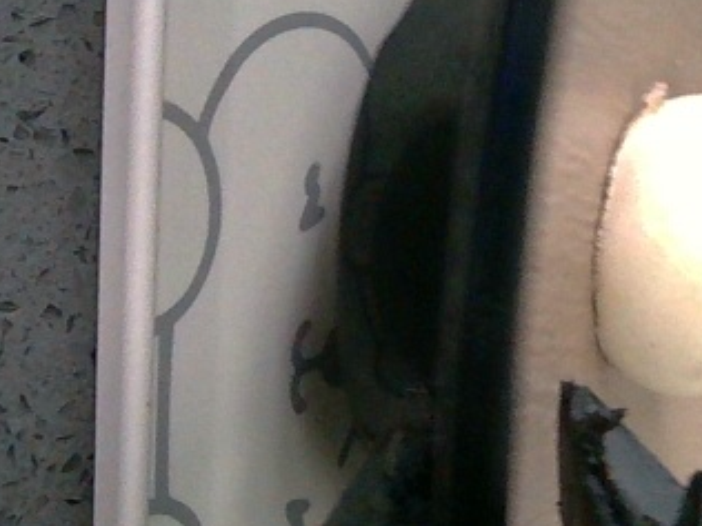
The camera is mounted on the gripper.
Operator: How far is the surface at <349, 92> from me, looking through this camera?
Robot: About 5.7 in.
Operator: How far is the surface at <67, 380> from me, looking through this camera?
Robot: About 4.6 in.
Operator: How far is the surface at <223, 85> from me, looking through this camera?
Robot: About 4.8 in.
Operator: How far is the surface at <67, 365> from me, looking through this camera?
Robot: About 4.6 in.
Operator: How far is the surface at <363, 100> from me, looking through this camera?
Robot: About 5.8 in.
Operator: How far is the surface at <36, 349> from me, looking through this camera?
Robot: About 4.4 in.
